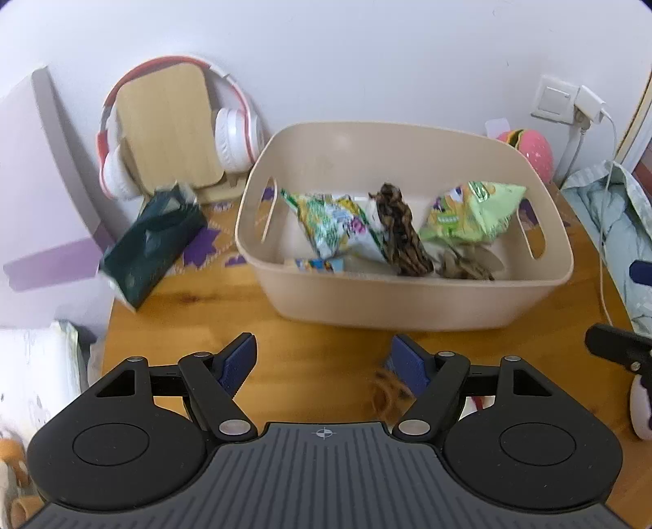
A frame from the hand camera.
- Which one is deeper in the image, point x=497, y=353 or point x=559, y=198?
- Point x=559, y=198
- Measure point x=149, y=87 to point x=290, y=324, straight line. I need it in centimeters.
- 35.1cm
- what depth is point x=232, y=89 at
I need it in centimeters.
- 35.0cm
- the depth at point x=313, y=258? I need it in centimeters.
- 33.7cm
